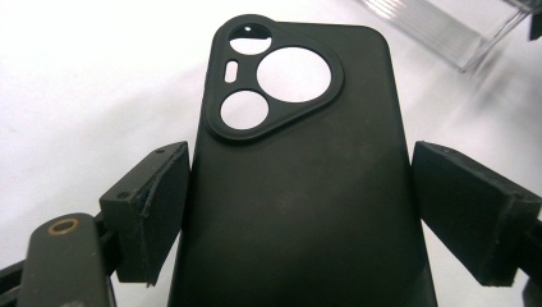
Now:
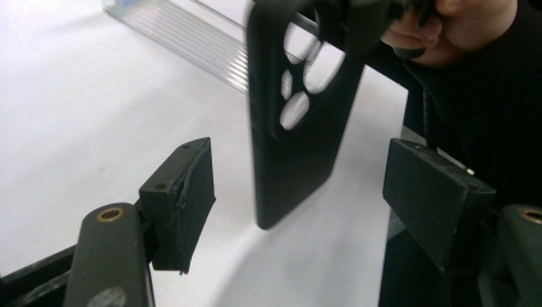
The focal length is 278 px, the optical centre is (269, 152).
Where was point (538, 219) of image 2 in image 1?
on the gripper
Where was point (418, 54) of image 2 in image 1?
out of view
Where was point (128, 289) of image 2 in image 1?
on the gripper
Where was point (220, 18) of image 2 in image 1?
out of view
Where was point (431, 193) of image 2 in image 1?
on the gripper
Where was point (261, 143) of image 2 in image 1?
moved
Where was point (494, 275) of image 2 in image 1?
on the gripper
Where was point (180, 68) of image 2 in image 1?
[360, 15]
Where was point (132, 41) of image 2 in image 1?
out of view
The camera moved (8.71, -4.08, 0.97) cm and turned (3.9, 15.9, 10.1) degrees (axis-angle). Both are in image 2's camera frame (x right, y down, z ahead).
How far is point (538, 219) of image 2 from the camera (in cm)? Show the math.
Match in image 1: it moves with the camera, so can't triangulate
Depth ≈ 6.5 cm
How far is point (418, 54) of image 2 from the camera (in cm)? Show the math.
Match in image 1: out of view, so can't triangulate
Depth ≈ 20.7 cm
